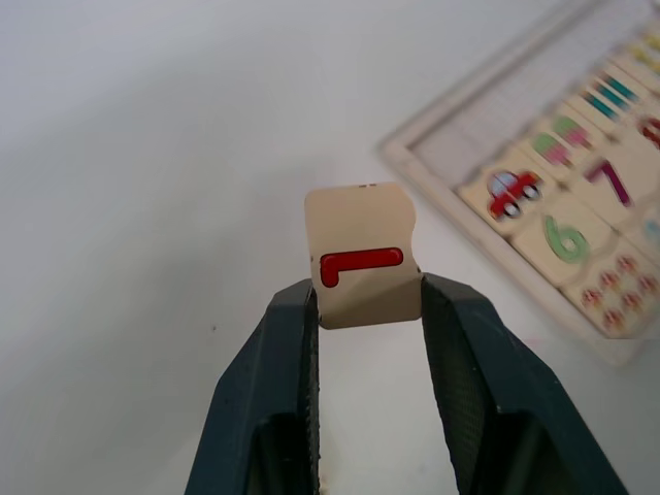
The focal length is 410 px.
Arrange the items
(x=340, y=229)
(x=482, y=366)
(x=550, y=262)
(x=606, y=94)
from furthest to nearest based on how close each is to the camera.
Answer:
(x=606, y=94)
(x=550, y=262)
(x=340, y=229)
(x=482, y=366)

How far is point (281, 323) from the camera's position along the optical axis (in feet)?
0.241

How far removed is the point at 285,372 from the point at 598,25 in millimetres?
239

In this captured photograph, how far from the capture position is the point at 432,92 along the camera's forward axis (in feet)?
0.615

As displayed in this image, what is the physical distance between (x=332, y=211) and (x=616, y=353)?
0.125 m

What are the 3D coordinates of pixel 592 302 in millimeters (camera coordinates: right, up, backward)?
(100, -21, -153)

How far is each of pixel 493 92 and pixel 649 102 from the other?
71mm

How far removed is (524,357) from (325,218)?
5.6 cm

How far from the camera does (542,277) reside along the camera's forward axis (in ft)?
0.512

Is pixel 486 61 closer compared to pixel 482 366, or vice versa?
pixel 482 366

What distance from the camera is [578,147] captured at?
17.4cm

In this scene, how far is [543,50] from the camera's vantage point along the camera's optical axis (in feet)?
0.645

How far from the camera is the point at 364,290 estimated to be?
0.099 meters

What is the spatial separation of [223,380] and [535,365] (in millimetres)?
50

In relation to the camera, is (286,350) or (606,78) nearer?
(286,350)

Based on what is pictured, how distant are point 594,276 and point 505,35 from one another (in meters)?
0.127

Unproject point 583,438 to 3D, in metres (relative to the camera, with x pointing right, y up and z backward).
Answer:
(0.035, -0.026, -0.055)

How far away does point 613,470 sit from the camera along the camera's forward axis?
52 mm

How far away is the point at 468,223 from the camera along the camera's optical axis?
164 mm

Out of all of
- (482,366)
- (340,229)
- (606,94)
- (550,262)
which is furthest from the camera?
(606,94)

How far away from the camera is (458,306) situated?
76 mm

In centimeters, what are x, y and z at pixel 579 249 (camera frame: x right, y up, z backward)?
(9.8, -0.1, -15.9)
